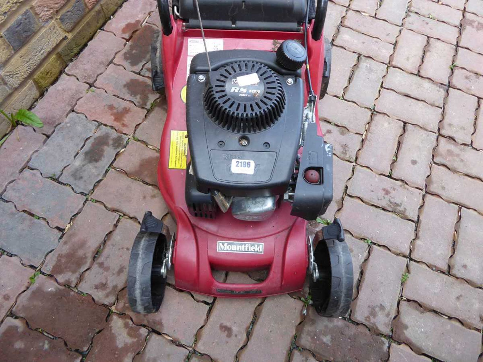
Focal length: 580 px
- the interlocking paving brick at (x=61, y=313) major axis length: 21 cm
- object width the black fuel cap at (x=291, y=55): 6 cm
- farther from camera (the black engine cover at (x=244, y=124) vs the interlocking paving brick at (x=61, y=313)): the interlocking paving brick
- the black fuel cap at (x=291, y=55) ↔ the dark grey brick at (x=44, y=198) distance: 80 cm
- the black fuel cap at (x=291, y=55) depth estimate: 115 cm
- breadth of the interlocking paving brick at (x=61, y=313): 12 cm
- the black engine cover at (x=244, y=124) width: 28 cm
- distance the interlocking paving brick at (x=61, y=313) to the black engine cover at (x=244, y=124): 68 cm
